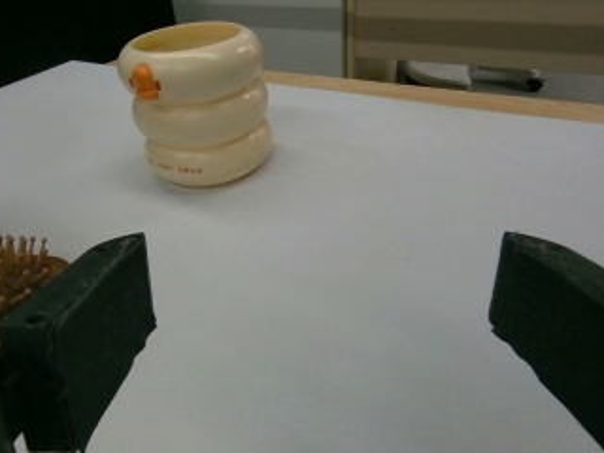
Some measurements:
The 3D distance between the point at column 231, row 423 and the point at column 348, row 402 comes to 2.0 inches.
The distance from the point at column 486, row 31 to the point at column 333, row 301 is 52.0 inches.
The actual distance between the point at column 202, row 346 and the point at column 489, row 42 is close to 54.2 inches.
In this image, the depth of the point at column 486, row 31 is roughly 49.2 inches.
